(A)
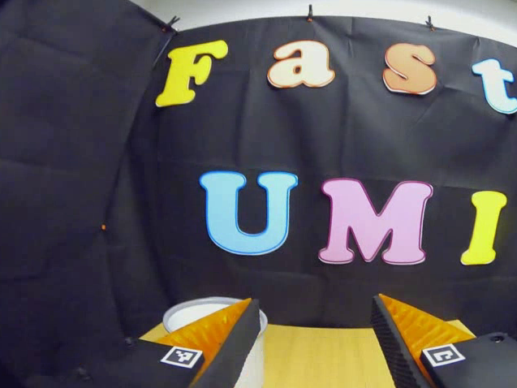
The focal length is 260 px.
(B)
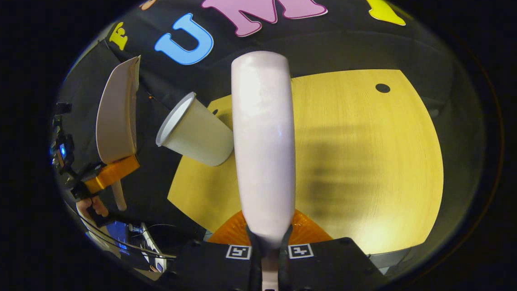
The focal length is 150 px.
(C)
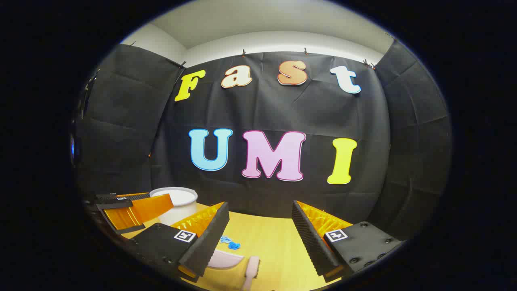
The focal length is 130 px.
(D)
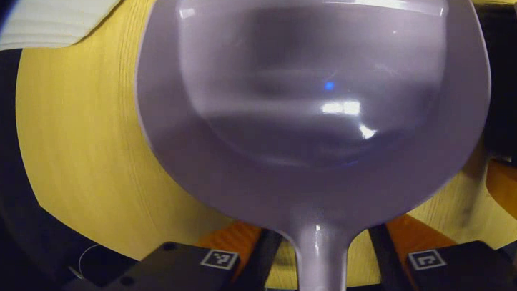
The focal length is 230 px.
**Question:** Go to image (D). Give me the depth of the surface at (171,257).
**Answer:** ~89 millimetres

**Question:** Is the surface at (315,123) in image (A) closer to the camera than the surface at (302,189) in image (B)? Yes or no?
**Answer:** no

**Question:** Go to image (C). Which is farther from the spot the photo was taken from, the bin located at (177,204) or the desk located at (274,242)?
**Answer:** the desk

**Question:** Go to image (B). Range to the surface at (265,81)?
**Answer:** ~82 millimetres

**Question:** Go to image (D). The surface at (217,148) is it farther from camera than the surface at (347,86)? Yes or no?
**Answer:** yes

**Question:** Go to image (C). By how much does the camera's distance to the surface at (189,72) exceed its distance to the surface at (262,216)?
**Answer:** ~191 millimetres

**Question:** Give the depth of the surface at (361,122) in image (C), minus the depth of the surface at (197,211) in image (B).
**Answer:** 75 millimetres

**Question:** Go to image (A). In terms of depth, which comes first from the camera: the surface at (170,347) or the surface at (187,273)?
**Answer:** the surface at (170,347)

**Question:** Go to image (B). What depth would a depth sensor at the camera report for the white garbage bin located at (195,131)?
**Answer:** ~405 millimetres

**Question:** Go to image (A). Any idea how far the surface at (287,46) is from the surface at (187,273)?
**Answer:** ~703 millimetres

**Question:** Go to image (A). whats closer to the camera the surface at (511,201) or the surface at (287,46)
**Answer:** the surface at (511,201)

